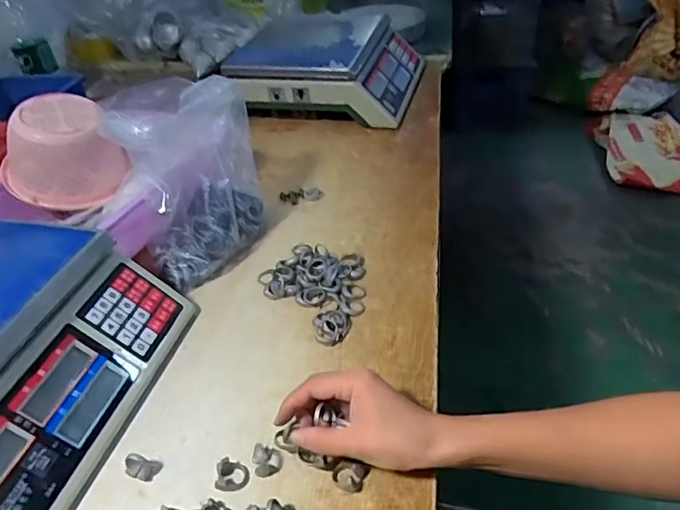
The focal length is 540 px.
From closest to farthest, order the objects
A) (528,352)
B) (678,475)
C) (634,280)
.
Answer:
(678,475)
(528,352)
(634,280)

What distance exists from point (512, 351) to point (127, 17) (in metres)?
1.243

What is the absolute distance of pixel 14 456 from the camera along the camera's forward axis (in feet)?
1.307

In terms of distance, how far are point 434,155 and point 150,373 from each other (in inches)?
19.47

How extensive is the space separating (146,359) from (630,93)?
2410 millimetres

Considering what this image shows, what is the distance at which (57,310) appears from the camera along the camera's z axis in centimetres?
46.3

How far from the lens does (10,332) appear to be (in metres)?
0.426

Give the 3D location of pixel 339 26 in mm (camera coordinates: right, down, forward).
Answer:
(-1, -409, 957)

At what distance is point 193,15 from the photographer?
3.702 feet

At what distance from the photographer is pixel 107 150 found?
0.612 meters

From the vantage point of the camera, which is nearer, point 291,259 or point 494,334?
point 291,259

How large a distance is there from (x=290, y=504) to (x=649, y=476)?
10.01 inches

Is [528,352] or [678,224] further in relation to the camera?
[678,224]

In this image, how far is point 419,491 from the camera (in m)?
0.397

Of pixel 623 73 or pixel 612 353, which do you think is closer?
pixel 612 353

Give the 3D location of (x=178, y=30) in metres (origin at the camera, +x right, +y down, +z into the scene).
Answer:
(-0.322, -0.448, 1.070)

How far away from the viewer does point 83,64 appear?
3.770 feet

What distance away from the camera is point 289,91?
0.855 m

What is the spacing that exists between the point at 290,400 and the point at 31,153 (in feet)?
1.436

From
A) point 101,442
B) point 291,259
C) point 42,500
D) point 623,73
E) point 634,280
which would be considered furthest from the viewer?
point 623,73

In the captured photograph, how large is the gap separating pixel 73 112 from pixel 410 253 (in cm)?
42.7

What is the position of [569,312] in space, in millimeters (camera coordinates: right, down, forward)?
(674, 170, 1565)

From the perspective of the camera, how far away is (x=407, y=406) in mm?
386
